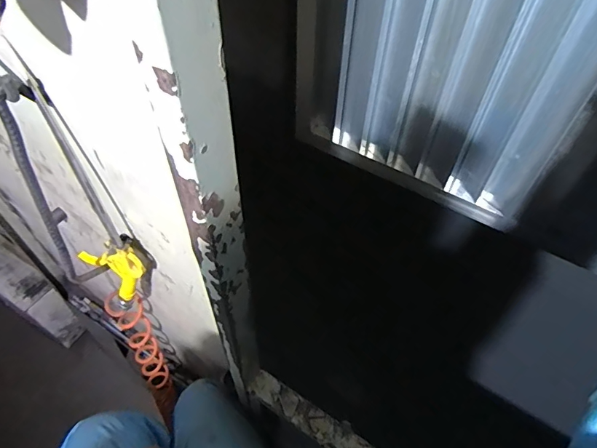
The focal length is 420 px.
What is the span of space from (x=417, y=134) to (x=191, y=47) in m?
0.857

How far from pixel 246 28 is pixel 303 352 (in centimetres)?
138.8

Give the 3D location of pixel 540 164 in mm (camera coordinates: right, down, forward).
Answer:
(491, -120, 855)

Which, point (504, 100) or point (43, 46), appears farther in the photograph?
point (504, 100)

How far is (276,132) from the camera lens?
180.7 cm

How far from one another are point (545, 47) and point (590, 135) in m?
0.188

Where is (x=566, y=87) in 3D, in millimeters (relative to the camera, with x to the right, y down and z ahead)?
(477, -243, 751)

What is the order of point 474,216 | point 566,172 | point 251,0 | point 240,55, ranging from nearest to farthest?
point 566,172 < point 474,216 < point 251,0 < point 240,55

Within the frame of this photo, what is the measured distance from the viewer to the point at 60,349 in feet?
5.211

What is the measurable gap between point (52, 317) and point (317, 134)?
105.0 cm

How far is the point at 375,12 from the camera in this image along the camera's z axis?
84.3cm

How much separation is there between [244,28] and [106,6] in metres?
1.251

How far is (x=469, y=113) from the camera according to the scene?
2.836 ft

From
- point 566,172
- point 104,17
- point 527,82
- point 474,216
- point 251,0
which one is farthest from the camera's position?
point 251,0

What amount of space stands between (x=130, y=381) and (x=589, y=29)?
5.393 feet

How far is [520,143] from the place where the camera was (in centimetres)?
87.6

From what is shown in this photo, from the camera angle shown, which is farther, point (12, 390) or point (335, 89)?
point (12, 390)

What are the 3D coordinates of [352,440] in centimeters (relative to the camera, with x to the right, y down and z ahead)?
(7.9, 32.1, 62.4)

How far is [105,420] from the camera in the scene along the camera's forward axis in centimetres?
74.4

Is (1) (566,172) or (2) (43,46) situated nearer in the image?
(2) (43,46)

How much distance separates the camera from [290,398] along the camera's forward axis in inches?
25.88

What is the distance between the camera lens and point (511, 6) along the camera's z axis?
2.302 ft

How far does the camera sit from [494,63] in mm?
774
